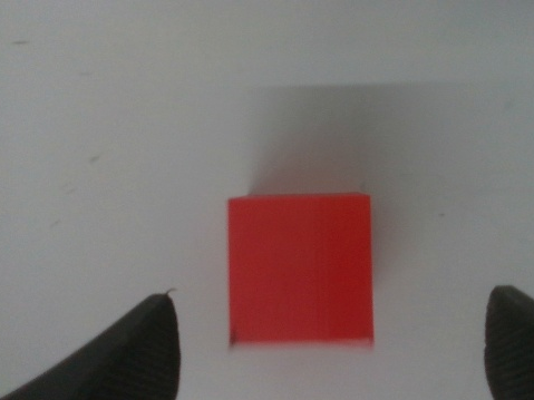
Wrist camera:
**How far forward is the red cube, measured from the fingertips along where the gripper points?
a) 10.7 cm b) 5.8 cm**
b)

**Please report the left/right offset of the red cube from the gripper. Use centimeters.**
left: 0.8 cm

